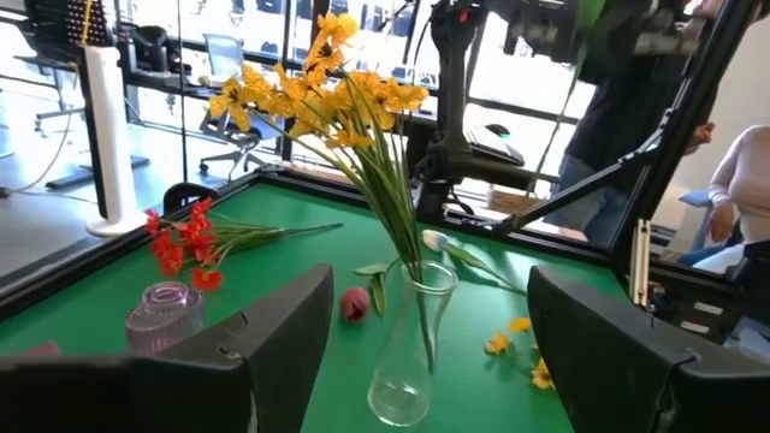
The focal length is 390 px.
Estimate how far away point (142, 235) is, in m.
0.53
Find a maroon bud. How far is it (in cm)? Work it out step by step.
Position in the image: (354, 302)
Opposite edges: (355, 286), (355, 321)
Apparent size = 321 - 286 = 35 px
True size ≈ 4.0 cm
Distance from the camera = focal length * true size / apparent size = 390 * 4.0 / 35 = 44.6 cm
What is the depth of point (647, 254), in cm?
67.0
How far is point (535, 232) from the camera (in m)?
0.79
